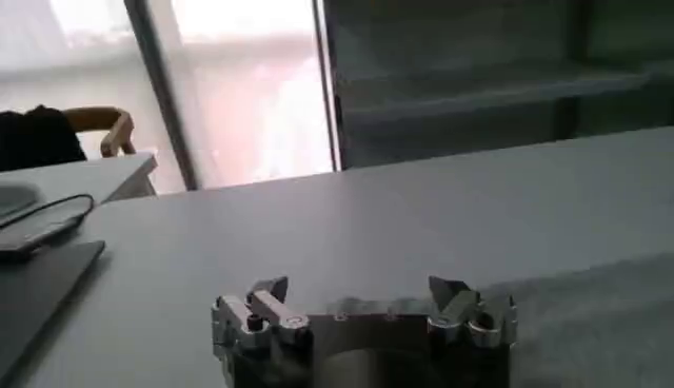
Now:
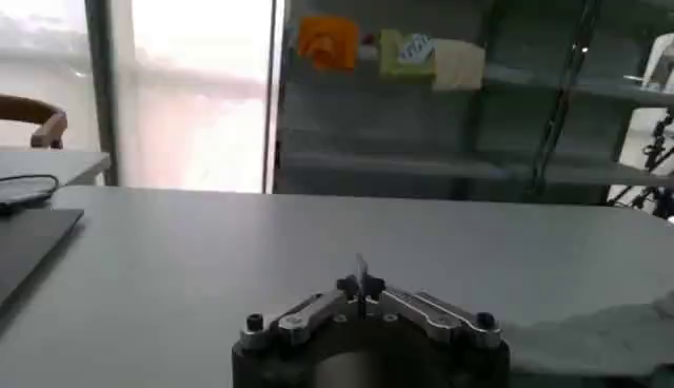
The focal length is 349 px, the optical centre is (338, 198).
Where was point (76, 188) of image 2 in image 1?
[111, 206]
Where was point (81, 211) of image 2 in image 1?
[102, 243]
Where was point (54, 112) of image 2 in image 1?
[119, 114]
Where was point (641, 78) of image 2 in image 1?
out of view
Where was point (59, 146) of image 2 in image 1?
[130, 149]
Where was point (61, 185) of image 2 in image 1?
[97, 204]
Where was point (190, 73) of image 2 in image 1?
[234, 43]
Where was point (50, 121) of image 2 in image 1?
[116, 125]
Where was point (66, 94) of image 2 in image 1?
[127, 92]
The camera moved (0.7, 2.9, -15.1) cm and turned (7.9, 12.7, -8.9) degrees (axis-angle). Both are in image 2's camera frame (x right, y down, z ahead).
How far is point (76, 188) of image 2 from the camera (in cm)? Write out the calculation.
Match in image 1: (111, 206)
Lens distortion: small
Without the rotation = (111, 206) rotated by (-7.9, -12.7, 8.9) degrees = (-24, 211)
Parallax in x = -24 - 76 = -100 px
Pixels from centre = -24 - 338 = -362 px
Depth = (focal length × move right - pixels from centre × move ahead) / parallax = (349 × 0.7 - (-362) × (-15.1)) / (-100) = (244.3 - 5466.2) / (-100) = -5221.9 / (-100) = 52.2 cm
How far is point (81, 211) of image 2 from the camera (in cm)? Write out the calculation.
Match in image 1: (102, 243)
Lens distortion: small
Without the rotation = (102, 243) rotated by (-7.9, -12.7, 8.9) degrees = (-51, 255)
Parallax in x = -51 - 81 = -132 px
Pixels from centre = -51 - 338 = -389 px
Depth = (focal length × move right - pixels from centre × move ahead) / parallax = (349 × 0.7 - (-389) × (-15.1)) / (-132) = (244.3 - 5873.9) / (-132) = -5629.6 / (-132) = 42.6 cm
